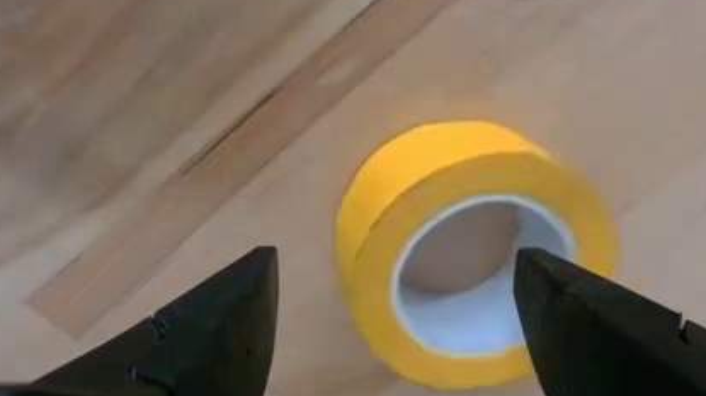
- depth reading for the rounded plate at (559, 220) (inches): No rounded plate visible.
- point (106, 352)/the yellow tape roll at (478, 277) farther from lens: yellow tape roll at (478, 277)
